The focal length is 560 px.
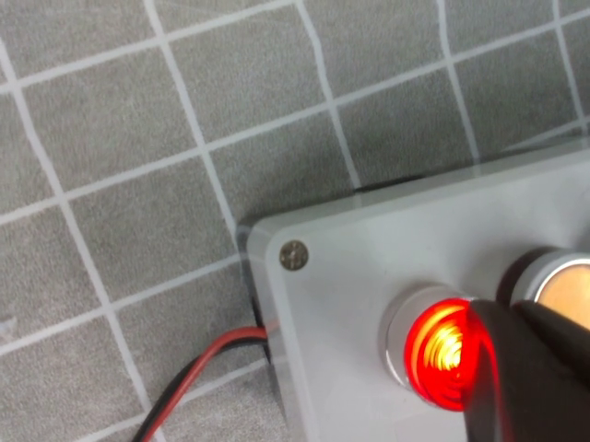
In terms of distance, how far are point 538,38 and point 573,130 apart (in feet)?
0.118

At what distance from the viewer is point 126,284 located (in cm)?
18.1

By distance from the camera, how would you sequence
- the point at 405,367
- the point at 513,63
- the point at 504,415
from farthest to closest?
the point at 513,63
the point at 405,367
the point at 504,415

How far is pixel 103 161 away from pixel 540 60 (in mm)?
156

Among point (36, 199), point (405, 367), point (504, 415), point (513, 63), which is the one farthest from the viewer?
point (513, 63)

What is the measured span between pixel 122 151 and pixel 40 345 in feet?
0.218

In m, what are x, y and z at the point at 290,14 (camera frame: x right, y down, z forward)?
(0.001, -0.071, 0.185)

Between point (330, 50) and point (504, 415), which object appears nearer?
point (504, 415)

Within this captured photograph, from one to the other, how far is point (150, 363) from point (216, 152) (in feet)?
0.238

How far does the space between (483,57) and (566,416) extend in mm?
154

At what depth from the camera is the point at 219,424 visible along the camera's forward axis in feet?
0.624

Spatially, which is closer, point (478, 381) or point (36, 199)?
point (478, 381)

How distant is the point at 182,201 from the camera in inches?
7.18

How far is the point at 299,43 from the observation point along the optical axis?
186 millimetres

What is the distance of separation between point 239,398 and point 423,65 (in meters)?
0.131

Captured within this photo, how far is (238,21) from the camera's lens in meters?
0.182

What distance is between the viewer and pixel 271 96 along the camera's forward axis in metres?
0.185

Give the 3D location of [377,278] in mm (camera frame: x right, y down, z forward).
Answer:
(20, 11, 125)

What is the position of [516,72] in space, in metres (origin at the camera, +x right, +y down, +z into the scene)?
(0.081, -0.056, 0.201)

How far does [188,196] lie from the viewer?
183 mm

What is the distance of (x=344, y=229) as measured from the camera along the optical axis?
0.123m

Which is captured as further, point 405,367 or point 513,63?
point 513,63

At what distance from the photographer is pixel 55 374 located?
0.178 meters
